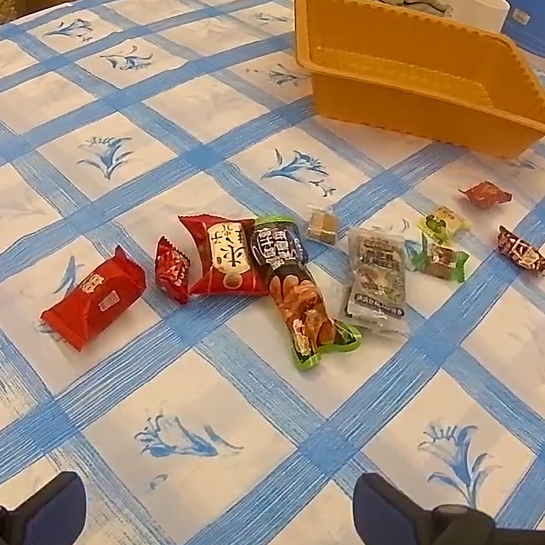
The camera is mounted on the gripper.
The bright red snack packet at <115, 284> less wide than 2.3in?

Yes

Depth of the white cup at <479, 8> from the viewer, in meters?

Looking through the camera, the white cup at <479, 8> is about 0.574m away.

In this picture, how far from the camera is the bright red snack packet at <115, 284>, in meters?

The bright red snack packet at <115, 284> has a depth from the camera of 0.332m.

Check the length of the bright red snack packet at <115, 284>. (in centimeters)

The longest visible dimension of the bright red snack packet at <115, 284> is 6.5cm.

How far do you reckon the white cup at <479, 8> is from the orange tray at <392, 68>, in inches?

Going straight from the white cup at <479, 8> to the orange tray at <392, 68> covers 7.3in.

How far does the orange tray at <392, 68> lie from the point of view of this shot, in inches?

The z-distance from the camera to the orange tray at <392, 68> is 22.5in.

